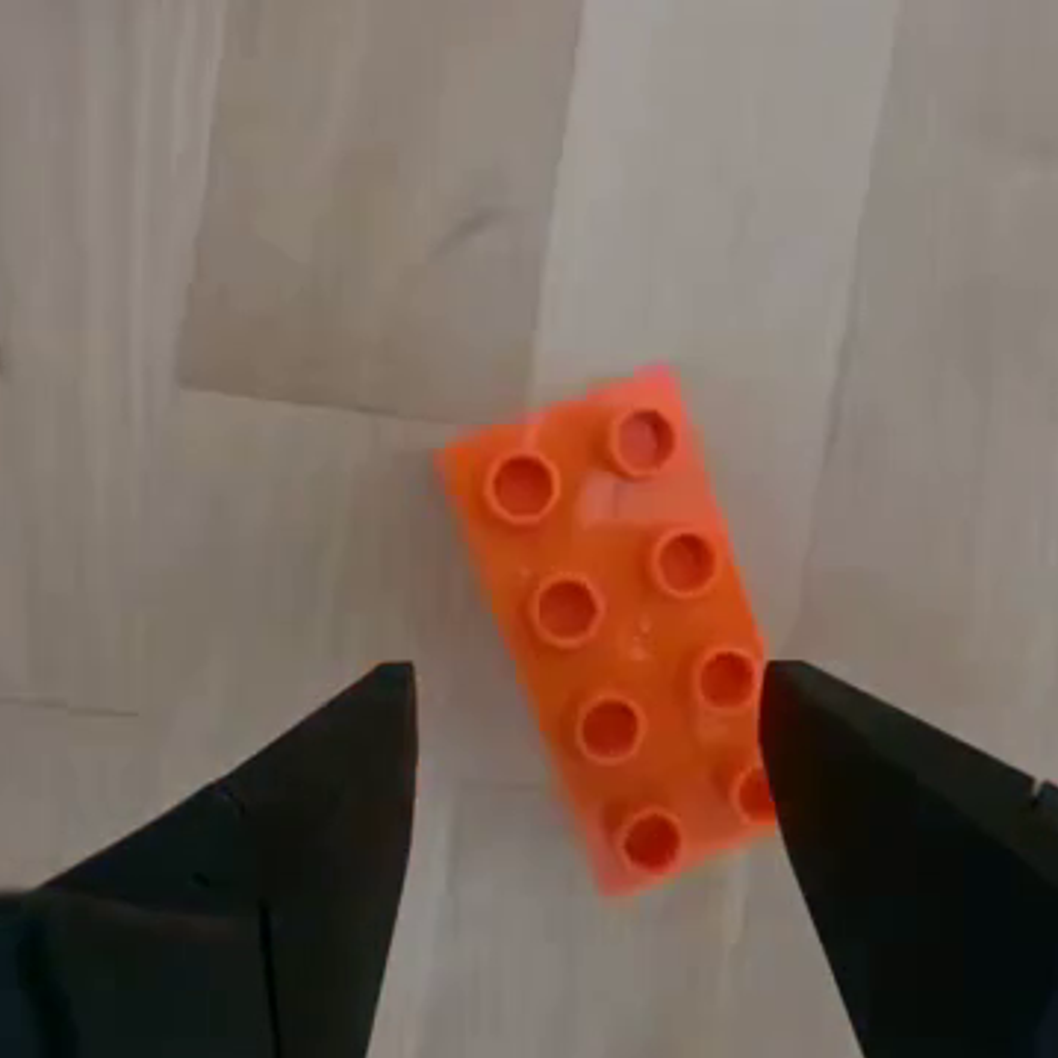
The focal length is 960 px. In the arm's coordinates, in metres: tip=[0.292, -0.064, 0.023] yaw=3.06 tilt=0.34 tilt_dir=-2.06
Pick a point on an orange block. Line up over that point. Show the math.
Orange block: at (626, 632)
Spot straight below the gripper: (564, 677)
Offset right in the picture ≈ 0.008 m
Offset up in the picture ≈ 0.006 m
Picture right, in the arm's axes = (cos(yaw), sin(yaw)) = (cos(3.06), sin(3.06)) = (-0.997, 0.082)
Picture up, in the arm's axes = (-sin(yaw), cos(yaw)) = (-0.082, -0.997)
Move = offset right * picture right + offset up * picture up = 0.008 * (-0.997, 0.082) + 0.006 * (-0.082, -0.997) = (-0.008, -0.005) m
Goal = tip + move = (0.292, -0.064) + (-0.008, -0.005) = (0.284, -0.069) m
Length of the move = sqrt((-0.008)^2 + (-0.005)^2) = 0.009 m
Lined up before moving (within 0.02 m)? 0.009 < 0.02, so yes
